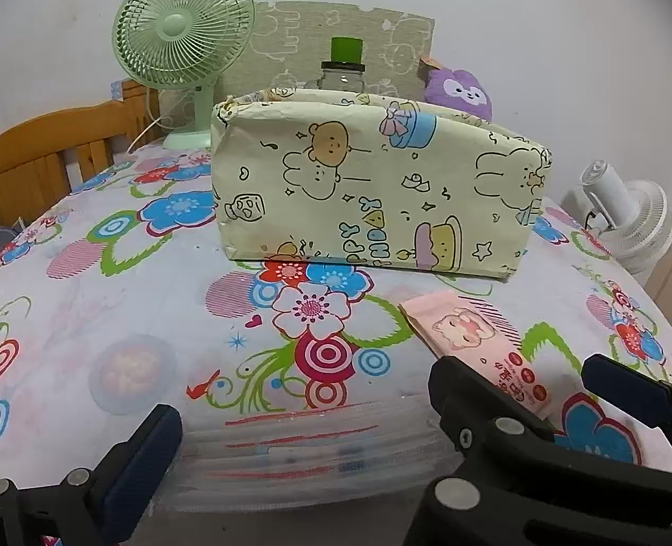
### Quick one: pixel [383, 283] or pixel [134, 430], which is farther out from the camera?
pixel [383, 283]

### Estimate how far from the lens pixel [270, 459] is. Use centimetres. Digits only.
10.1

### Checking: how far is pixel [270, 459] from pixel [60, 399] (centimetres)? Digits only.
10.7

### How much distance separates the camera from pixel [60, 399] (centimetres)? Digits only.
10.4

